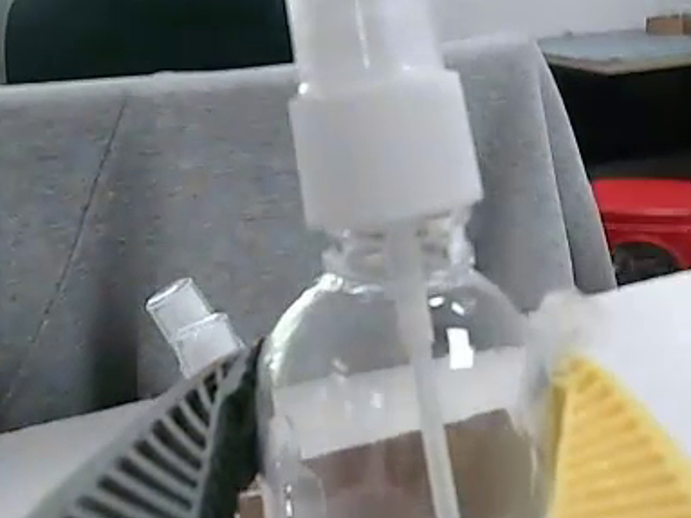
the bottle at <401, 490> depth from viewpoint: 10.3 cm
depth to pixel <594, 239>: 62.6 cm
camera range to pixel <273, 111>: 49.5 cm
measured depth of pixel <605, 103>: 199.9 cm
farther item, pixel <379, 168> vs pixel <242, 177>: pixel <242, 177>
